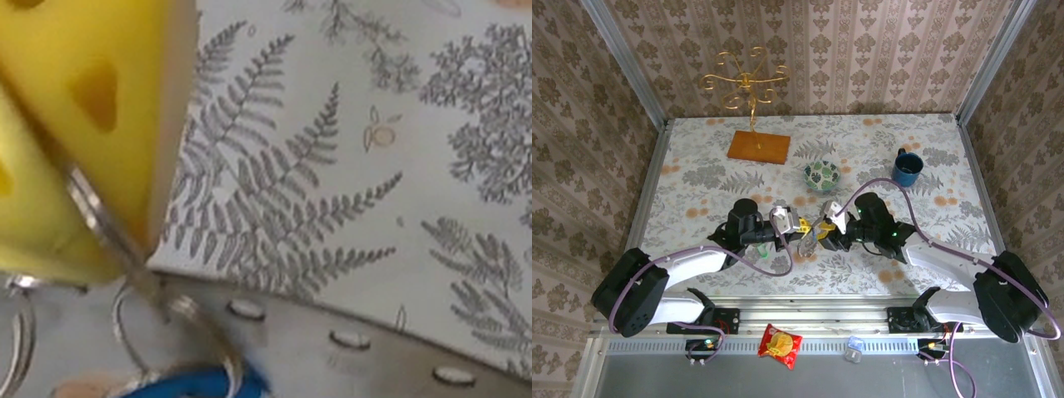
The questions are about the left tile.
Q1. Which object lies further away from the lens, pixel <171, 30> or pixel <524, 247>?
A. pixel <171, 30> B. pixel <524, 247>
A1. B

Q2. Estimate the camera's range to pixel <498, 245>.
A. 247 mm B. 175 mm
A2. A

Q3. I need to know which is nearer the camera, pixel <200, 71> or pixel <138, 57>.
A. pixel <200, 71> B. pixel <138, 57>
A3. B

Q4. How far away does pixel <181, 86> sit from the point where this was shot?
A. 51 mm B. 81 mm
A4. B

Q5. Give me the range from the camera to pixel <108, 226>.
A. 73 mm B. 157 mm
A5. A

Q6. Judging from the image, how far is pixel <181, 86> from pixel <524, 247>?
A. 188 mm B. 88 mm C. 41 mm
A6. A

